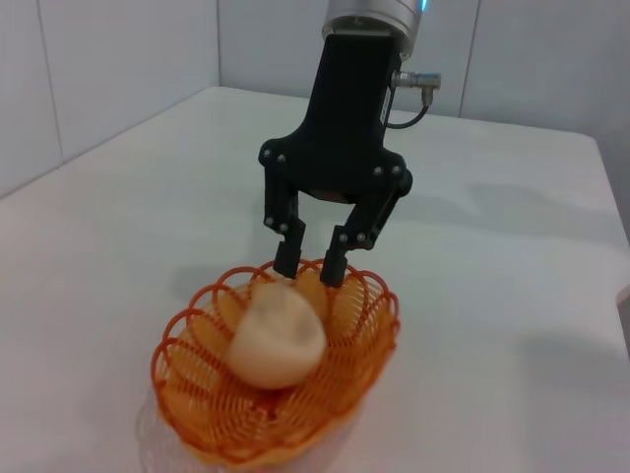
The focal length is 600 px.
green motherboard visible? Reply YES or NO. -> NO
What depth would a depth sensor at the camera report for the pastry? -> 35.2 centimeters
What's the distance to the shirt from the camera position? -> not in frame
